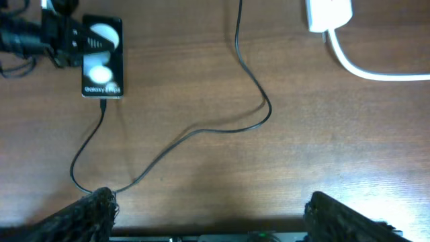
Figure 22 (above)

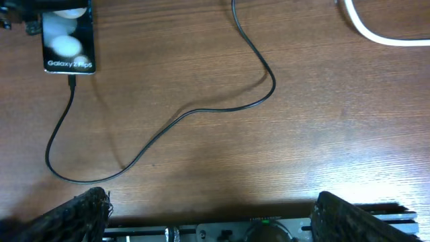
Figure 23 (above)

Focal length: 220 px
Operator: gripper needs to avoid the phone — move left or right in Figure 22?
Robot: right
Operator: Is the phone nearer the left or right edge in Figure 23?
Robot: left
